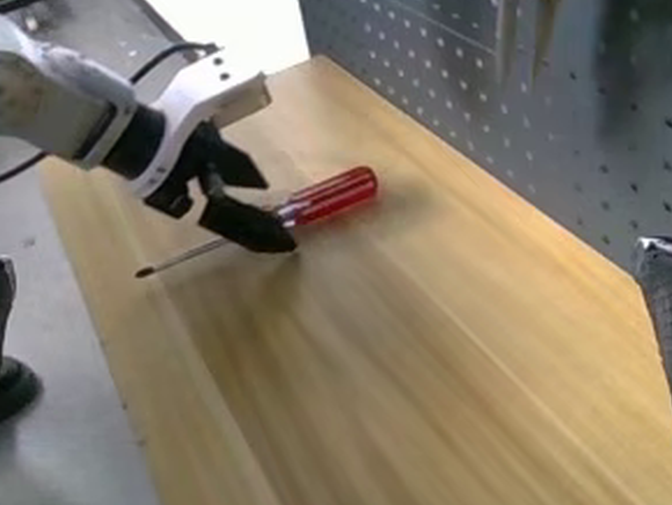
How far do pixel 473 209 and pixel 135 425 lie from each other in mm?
259

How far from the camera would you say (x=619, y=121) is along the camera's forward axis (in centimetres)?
47.5

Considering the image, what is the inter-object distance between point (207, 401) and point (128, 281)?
0.465ft

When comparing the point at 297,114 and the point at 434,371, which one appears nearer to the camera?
the point at 434,371

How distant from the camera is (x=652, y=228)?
0.489 m

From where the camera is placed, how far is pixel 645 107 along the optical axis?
0.452m

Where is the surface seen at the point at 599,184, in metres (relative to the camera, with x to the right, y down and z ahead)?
(0.144, -0.038, 0.519)

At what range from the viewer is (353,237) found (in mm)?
611

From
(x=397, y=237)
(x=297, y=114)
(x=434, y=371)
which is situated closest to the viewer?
(x=434, y=371)

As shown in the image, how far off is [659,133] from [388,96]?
324 mm

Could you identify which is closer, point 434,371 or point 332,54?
point 434,371

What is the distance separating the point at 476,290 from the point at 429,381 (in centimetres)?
7.7

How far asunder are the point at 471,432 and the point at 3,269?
385 millimetres

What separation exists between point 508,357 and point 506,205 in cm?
14.2

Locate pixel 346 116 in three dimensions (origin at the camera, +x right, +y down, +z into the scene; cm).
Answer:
(0.8, -11.0, 74.5)

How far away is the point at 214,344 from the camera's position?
54.8cm

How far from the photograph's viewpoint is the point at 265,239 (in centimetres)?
59.8

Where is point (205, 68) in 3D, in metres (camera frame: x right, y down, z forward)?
(-0.082, -0.117, 0.572)

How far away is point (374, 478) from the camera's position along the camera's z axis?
17.61 inches

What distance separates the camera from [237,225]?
0.587m

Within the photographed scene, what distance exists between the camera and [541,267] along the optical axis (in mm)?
550

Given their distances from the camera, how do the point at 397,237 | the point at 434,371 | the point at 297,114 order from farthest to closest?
the point at 297,114 → the point at 397,237 → the point at 434,371
